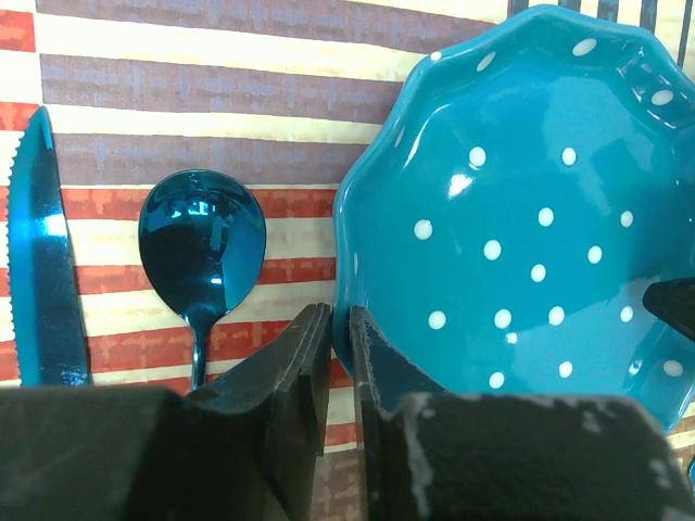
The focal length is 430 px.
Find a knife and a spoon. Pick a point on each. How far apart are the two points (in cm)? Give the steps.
Knife: at (47, 314), depth ≈ 13.5 cm
Spoon: at (201, 230), depth ≈ 14.0 cm
Offset across the image ≈ 5.6 cm
Depth offset = 14.0 − 13.5 = 0.5 cm
Total distance = √(offset across the image² + depth offset²) = √(5.6² + 0.5²) = 5.6 cm
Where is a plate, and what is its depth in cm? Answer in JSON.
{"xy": [515, 206], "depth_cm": 17.2}
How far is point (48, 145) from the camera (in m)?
0.130
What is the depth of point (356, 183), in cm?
14.3
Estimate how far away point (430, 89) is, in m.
0.149
